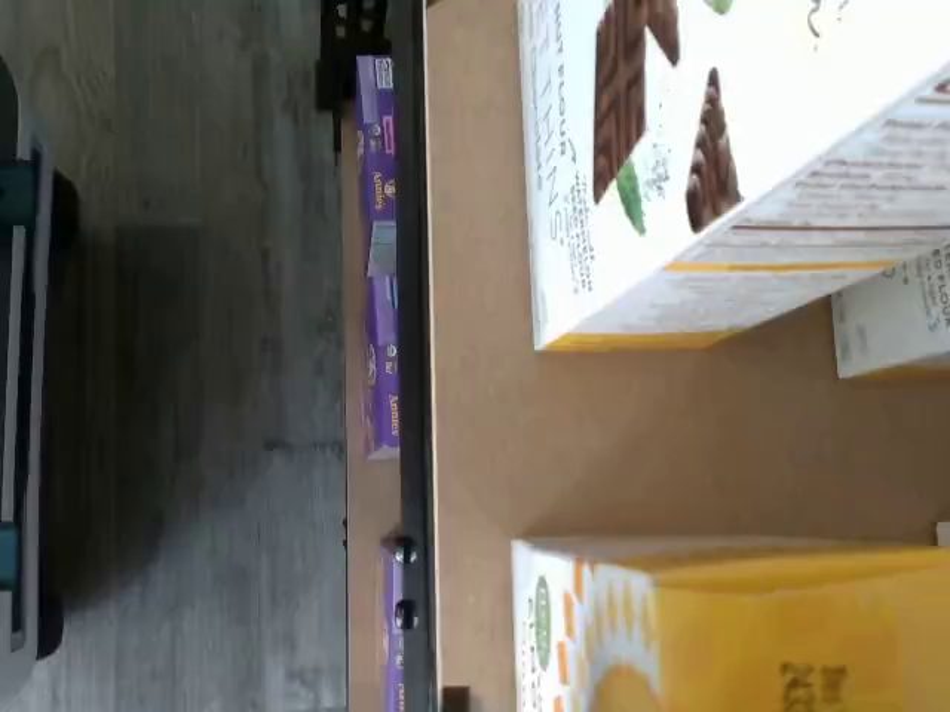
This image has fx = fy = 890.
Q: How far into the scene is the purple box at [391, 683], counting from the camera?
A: 0.68 m
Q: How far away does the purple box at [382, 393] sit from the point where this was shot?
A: 0.70 m
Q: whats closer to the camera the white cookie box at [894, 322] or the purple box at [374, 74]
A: the white cookie box
